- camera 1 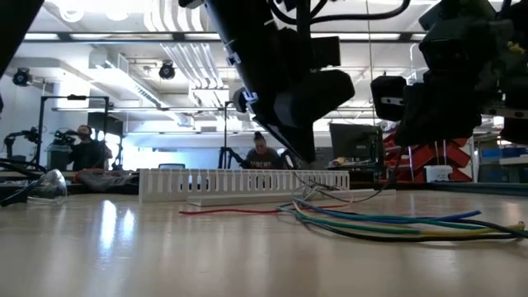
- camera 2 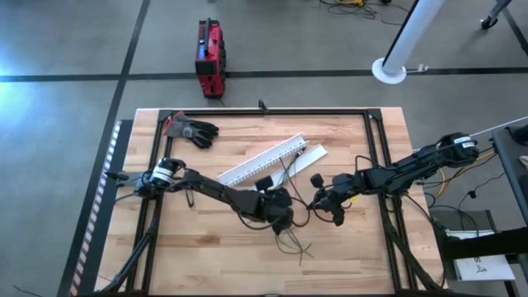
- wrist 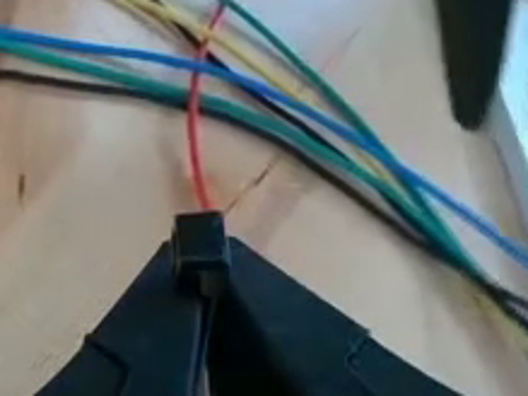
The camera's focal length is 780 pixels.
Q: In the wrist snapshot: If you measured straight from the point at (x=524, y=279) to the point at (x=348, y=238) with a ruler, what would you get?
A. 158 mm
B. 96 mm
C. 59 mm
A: C
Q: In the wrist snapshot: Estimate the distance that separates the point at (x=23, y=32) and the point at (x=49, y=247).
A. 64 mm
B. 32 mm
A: A
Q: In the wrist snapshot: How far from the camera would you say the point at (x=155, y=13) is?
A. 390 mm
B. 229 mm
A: B
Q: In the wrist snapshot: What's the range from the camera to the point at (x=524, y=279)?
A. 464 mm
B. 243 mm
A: B
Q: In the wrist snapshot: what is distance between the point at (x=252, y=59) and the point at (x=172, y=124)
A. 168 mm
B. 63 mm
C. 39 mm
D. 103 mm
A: C
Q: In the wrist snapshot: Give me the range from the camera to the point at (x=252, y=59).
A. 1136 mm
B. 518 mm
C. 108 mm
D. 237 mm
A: D
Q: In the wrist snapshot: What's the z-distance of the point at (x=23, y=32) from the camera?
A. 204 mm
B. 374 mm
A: A
